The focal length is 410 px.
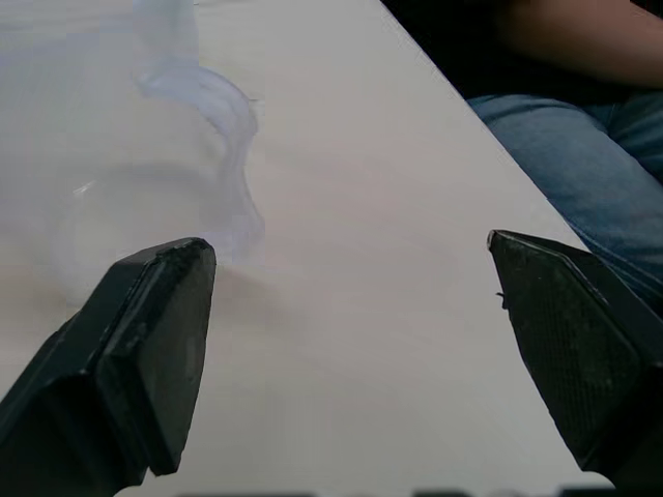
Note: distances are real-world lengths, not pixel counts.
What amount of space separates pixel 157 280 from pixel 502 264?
0.242ft

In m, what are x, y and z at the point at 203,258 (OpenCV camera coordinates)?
(-0.029, 0.003, 0.091)

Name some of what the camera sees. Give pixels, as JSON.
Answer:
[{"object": "cup", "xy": [124, 186]}]

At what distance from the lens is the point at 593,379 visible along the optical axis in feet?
0.206

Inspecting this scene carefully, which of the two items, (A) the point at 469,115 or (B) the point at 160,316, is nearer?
(B) the point at 160,316

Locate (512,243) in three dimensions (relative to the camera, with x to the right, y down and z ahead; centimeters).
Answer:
(4.1, 0.0, 9.0)

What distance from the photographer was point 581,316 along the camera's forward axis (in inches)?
2.56

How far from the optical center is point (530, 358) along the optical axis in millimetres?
81

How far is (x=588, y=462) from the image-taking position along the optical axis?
64mm

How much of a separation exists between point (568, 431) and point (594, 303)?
24 mm

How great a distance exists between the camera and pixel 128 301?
64 millimetres

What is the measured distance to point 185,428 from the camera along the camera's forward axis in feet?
0.242

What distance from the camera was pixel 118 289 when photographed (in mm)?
67

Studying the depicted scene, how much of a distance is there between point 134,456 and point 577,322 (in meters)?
0.074

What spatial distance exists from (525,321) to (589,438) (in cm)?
2.4

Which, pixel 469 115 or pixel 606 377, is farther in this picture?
pixel 469 115

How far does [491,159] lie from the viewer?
0.252 meters
